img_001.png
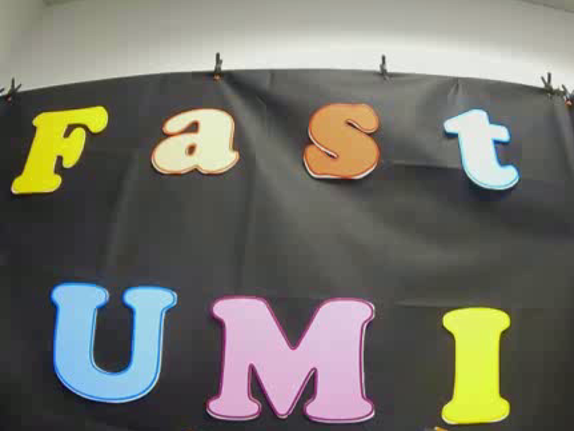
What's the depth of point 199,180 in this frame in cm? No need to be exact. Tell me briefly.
That's 109 centimeters.

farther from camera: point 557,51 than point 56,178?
yep

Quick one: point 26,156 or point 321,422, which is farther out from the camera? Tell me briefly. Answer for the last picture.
Farther: point 26,156

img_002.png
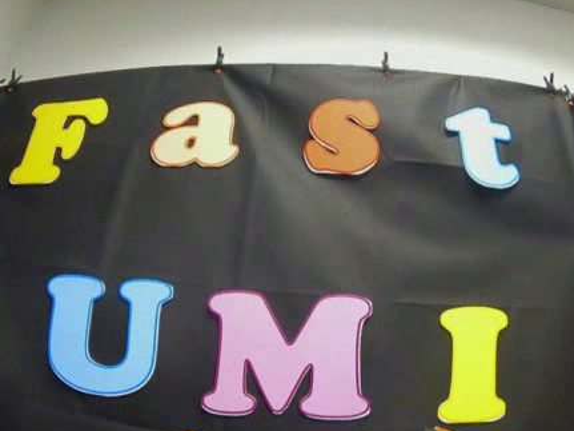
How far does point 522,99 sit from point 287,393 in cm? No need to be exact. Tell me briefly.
Approximately 118 centimeters.

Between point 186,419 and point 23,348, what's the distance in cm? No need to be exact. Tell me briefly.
It comes to 45 centimeters.

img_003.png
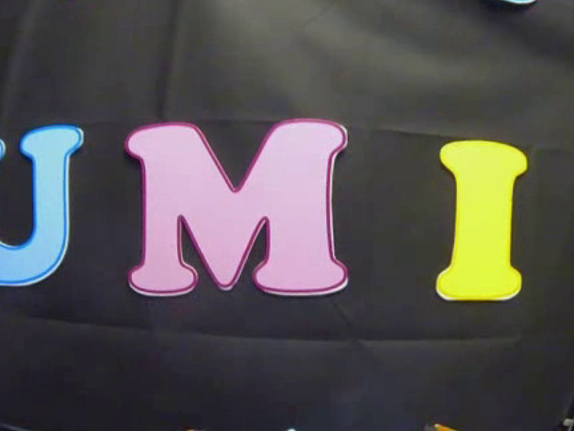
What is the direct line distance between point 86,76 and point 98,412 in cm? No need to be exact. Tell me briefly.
Around 68 centimeters, point to point.

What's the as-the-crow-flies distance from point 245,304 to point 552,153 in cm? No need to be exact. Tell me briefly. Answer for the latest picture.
61 centimeters

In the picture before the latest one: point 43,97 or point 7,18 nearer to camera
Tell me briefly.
It's point 43,97.

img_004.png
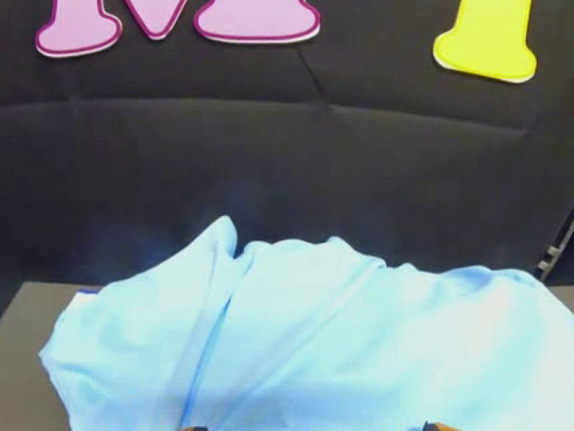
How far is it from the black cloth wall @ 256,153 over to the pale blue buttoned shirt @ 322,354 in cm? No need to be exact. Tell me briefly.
My estimate is 43 centimeters.

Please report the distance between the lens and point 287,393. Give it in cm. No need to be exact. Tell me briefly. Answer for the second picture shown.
That's 81 centimeters.

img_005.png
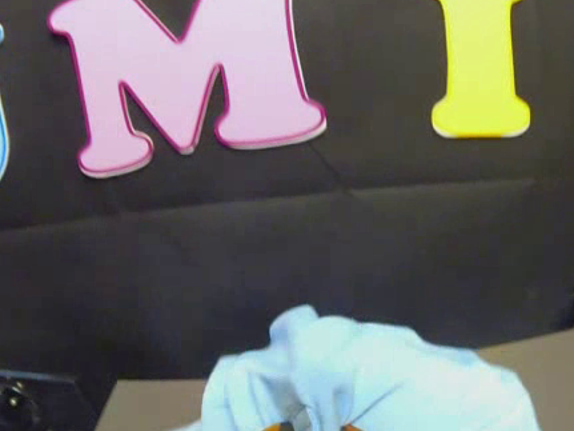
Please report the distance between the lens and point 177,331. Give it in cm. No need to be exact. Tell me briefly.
I'd say 69 centimeters.

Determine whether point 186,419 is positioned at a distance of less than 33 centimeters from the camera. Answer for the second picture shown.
nope

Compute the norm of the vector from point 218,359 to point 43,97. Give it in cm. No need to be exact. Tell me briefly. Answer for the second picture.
About 115 centimeters.

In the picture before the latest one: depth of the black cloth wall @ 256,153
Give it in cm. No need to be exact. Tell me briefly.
The camera is 56 centimeters from the black cloth wall @ 256,153.

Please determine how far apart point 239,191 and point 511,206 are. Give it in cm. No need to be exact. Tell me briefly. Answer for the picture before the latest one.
It comes to 42 centimeters.

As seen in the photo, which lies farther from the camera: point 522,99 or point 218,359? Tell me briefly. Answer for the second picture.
Point 522,99 is deeper.

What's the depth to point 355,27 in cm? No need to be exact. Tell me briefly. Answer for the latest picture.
That's 52 centimeters.

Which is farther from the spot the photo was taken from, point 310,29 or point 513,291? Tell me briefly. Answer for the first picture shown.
The more distant is point 310,29.

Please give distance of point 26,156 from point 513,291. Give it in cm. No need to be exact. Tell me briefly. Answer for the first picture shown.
About 143 centimeters apart.

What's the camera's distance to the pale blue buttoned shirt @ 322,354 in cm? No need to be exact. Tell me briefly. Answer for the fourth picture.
15 centimeters or so.

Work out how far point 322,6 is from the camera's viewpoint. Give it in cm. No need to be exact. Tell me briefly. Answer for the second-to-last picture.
46 centimeters.

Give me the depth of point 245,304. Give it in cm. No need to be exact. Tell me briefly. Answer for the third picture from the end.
About 66 centimeters.

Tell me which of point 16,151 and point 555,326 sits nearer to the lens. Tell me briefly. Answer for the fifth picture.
Point 16,151.

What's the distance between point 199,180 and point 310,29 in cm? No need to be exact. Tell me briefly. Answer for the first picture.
Approximately 102 centimeters.

